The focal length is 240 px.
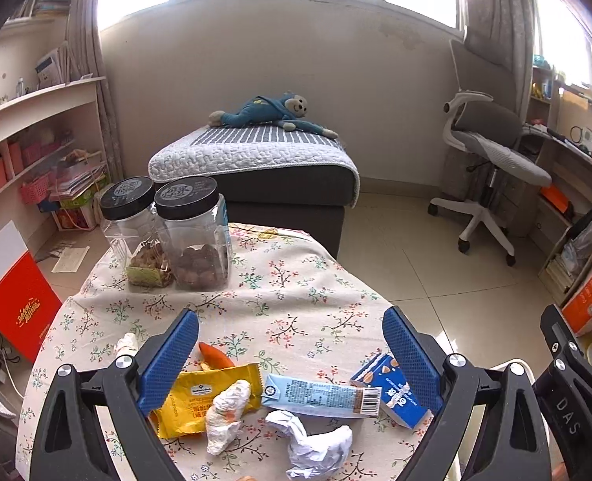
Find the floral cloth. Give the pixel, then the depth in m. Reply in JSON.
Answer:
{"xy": [280, 284], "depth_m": 0.380}

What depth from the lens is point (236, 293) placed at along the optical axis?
0.34 m

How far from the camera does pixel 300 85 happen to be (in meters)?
0.95

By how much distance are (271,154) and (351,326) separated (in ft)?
1.41

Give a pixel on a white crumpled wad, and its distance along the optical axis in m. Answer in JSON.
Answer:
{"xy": [227, 416], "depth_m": 0.184}

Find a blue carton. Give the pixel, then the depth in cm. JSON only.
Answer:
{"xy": [390, 390], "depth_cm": 22.7}

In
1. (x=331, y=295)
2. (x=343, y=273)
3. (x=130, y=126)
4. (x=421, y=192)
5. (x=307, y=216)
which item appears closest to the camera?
(x=331, y=295)

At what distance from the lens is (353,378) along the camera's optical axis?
255mm

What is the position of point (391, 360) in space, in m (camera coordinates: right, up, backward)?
(0.120, -0.149, -0.259)

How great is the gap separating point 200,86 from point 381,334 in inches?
46.60

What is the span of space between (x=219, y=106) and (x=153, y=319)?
102.0 cm

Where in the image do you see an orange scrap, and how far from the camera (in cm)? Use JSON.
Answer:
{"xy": [217, 355], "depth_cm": 25.8}

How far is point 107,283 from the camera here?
342mm

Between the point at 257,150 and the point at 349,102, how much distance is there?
716 millimetres

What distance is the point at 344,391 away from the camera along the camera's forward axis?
0.20 meters

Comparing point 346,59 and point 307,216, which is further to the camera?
point 346,59

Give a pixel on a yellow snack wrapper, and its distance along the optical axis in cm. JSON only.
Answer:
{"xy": [201, 398], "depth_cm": 20.2}

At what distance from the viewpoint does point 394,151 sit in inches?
45.74

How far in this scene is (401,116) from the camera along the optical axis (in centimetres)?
104.1

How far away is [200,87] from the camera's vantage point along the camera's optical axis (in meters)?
0.91

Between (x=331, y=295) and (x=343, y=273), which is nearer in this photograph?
(x=331, y=295)

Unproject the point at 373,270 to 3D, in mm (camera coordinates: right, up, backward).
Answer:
(269, -102, -804)

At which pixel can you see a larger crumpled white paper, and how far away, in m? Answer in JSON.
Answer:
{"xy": [315, 449], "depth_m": 0.139}
